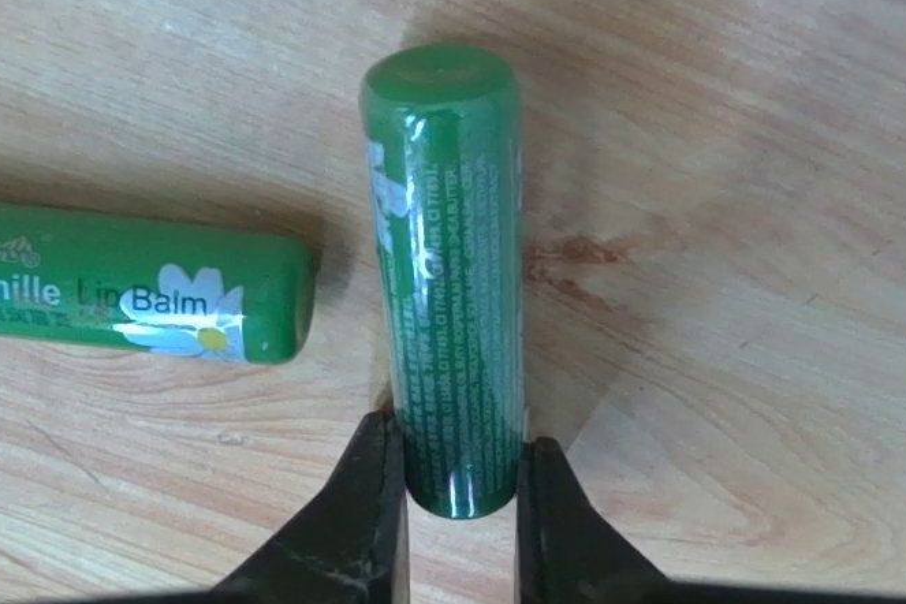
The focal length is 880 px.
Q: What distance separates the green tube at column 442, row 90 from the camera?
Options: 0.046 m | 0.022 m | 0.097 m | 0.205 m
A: 0.097 m
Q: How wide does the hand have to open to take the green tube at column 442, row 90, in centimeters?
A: 1.8 cm.
